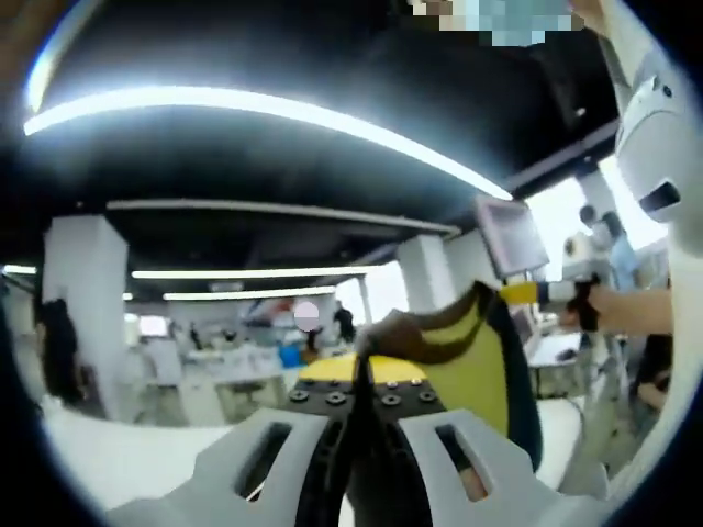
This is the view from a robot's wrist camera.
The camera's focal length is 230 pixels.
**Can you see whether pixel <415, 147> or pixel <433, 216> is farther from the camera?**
pixel <433, 216>

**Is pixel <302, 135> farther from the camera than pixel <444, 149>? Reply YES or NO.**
NO

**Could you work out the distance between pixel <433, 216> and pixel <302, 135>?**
10.6 ft

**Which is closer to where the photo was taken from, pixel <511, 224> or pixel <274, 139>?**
pixel <511, 224>

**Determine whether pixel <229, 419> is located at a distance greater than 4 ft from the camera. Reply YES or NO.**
YES

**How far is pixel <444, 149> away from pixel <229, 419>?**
14.7 ft

